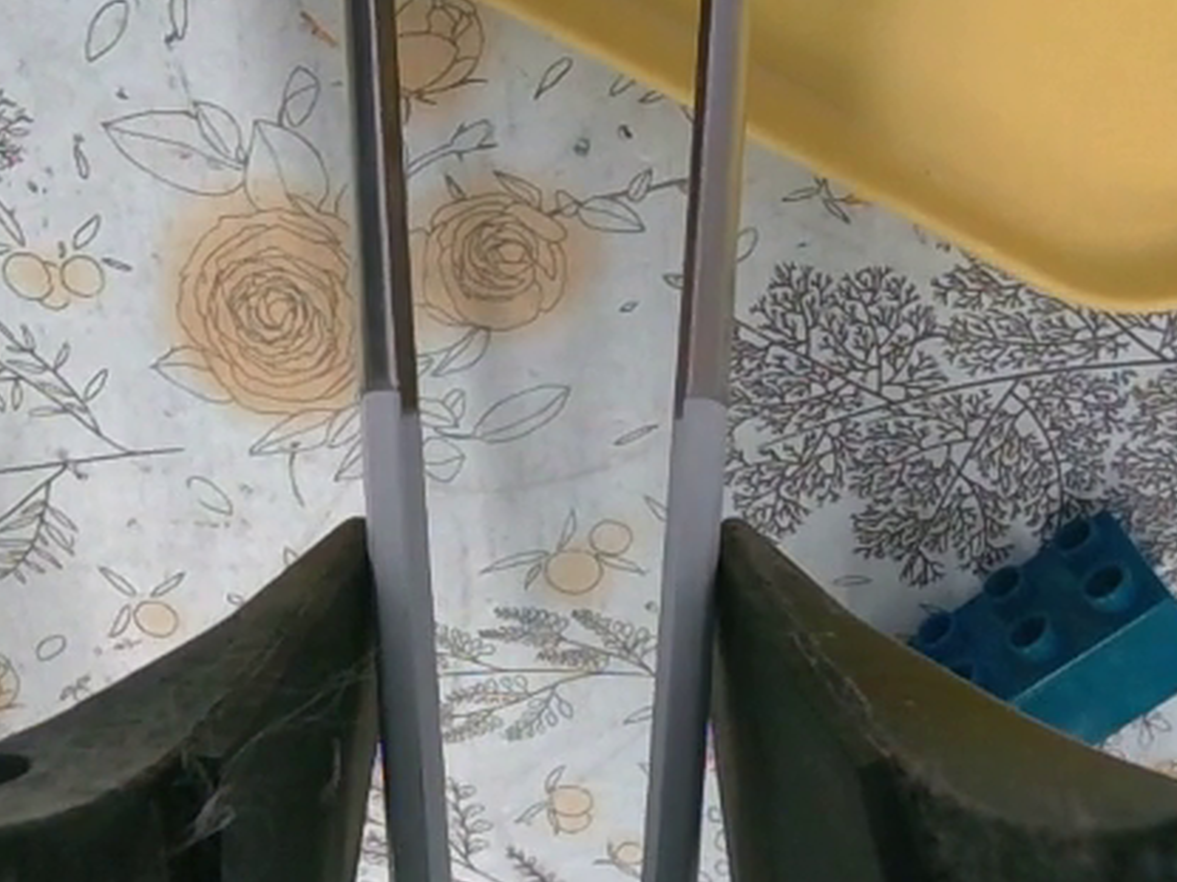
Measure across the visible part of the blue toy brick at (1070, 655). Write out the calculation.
Physical size ≈ 3.4 cm
Edges: (1011, 567), (1119, 727)
Size in pixels = √((1119 − 1011)² + (727 − 567)²) = 193 px
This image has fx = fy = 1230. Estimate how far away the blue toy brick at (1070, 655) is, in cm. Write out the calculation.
Distance from the camera = focal length × physical size / size in pixels = 1230 × 3.4 / 193 = 21.7 cm
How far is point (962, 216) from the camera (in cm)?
20.7
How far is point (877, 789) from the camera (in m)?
0.071
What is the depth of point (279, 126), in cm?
21.6
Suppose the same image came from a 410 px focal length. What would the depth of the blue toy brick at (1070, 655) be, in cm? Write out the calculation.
Distance from the camera = focal length × physical size / size in pixels = 410 × 3.4 / 193 = 7.2 cm
